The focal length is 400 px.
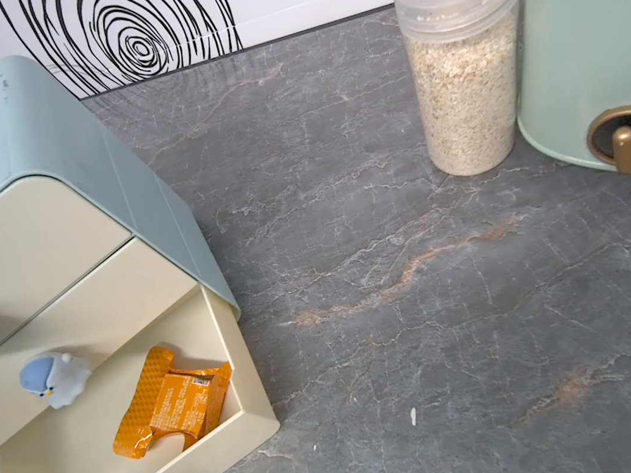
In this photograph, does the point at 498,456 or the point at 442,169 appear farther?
the point at 442,169

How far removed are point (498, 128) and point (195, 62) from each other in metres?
0.46

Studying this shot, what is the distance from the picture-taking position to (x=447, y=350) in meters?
0.23

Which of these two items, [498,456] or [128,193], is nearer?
[498,456]

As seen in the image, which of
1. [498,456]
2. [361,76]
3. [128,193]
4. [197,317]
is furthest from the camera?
[361,76]

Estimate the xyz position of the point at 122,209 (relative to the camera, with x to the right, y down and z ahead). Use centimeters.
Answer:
(-10.1, -1.3, 22.2)

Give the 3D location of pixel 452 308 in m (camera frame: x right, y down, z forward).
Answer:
(0.086, 0.043, 0.241)

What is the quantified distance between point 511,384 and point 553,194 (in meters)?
0.12

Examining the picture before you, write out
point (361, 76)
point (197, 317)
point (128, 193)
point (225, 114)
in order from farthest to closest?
point (225, 114), point (361, 76), point (197, 317), point (128, 193)

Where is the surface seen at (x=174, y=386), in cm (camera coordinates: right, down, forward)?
(-9.3, 9.4, 26.9)

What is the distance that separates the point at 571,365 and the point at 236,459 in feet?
0.67

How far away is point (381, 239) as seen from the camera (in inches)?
11.35

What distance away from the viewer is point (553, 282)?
0.22 meters

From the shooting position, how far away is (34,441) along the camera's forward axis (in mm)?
295

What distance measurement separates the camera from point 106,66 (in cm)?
61.6

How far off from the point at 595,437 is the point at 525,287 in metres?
0.08

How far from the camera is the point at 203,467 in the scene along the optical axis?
0.746ft

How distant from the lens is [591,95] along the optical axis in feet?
0.65

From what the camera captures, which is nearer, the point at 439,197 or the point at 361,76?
the point at 439,197

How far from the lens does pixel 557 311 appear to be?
215 millimetres

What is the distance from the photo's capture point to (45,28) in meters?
0.59

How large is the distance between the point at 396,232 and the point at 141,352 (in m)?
0.21

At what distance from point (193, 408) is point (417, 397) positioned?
0.467ft
